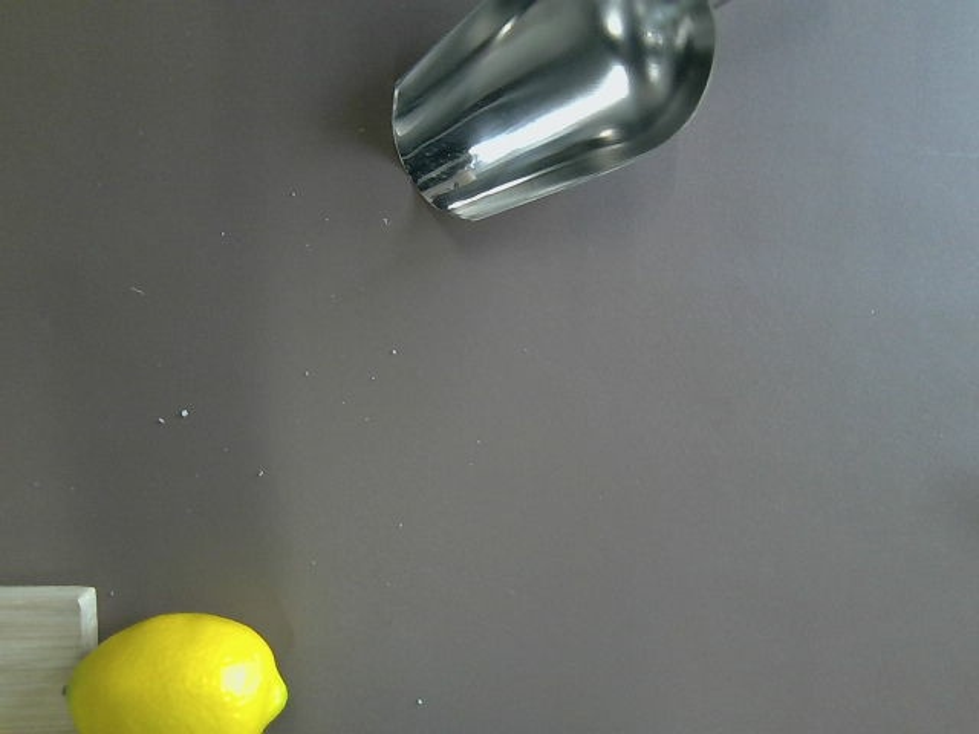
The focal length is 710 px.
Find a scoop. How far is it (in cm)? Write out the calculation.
Pixel: (551, 92)
Opposite edges: (392, 110), (695, 110)
Size in pixels = 695 - 392 = 303 px
Real size: about 13.6 cm
Depth = focal length * real size / size in pixels = 710 * 13.6 / 303 = 31.9 cm
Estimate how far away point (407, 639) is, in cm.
36.2
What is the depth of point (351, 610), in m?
0.357
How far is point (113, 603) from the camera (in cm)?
34.1
